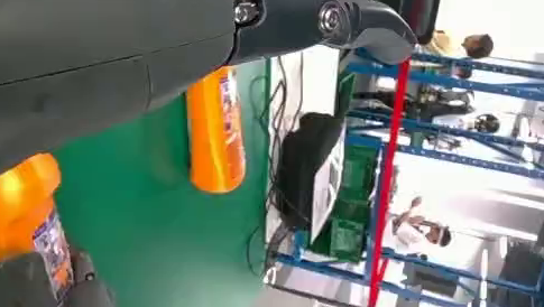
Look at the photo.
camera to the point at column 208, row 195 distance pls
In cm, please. approx. 80.4 centimeters
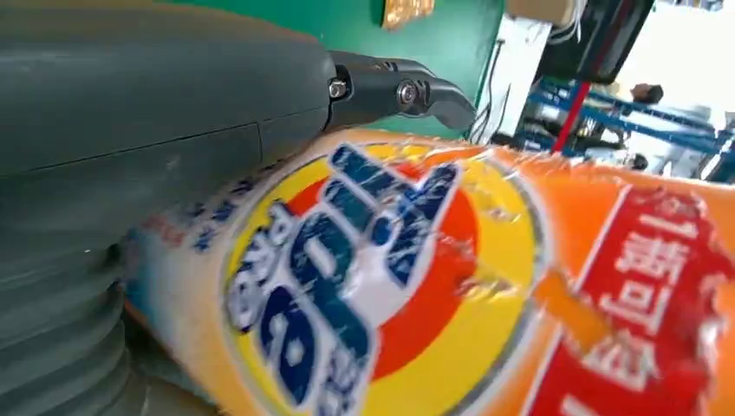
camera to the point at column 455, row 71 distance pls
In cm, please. approx. 68.4 centimeters
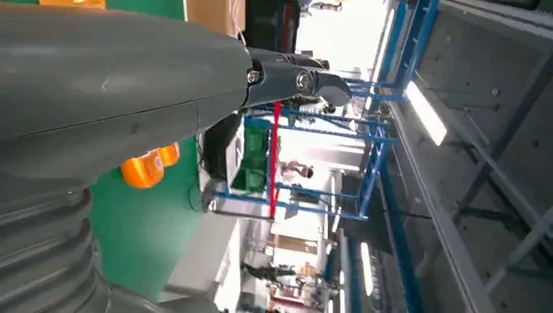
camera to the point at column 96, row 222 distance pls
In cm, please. approx. 55.3 centimeters
